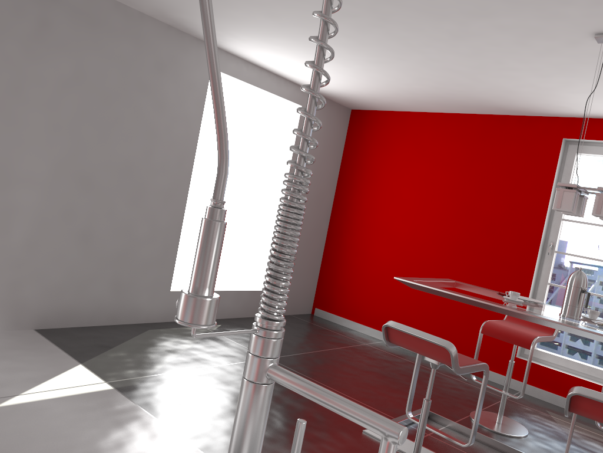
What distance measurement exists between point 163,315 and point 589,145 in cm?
427

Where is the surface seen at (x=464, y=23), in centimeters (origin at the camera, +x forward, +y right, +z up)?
(317, 99, 123)

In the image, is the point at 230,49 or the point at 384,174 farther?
the point at 384,174

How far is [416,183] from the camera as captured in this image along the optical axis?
5.81 meters

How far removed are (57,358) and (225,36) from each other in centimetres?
284

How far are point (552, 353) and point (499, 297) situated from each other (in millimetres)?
2112

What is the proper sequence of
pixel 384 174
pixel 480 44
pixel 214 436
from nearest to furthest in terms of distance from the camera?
pixel 214 436 < pixel 480 44 < pixel 384 174

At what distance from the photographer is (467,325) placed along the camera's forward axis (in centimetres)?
529

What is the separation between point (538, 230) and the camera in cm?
494

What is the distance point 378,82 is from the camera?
16.2ft

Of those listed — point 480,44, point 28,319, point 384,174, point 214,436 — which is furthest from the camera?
point 384,174

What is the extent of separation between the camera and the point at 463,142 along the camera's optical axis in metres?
5.50

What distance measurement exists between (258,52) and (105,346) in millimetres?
2817

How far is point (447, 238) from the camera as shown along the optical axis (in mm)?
5515

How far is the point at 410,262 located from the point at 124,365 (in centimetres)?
329

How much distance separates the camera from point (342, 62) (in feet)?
14.8

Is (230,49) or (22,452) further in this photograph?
(230,49)

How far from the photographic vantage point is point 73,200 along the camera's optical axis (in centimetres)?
406

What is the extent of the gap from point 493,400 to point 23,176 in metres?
4.14

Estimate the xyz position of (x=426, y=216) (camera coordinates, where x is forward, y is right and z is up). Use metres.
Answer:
(5.69, 1.36, 0.11)

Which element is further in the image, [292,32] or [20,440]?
[292,32]

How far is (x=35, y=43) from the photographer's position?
144 inches

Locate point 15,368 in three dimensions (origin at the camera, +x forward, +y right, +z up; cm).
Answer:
(322, -177, -88)
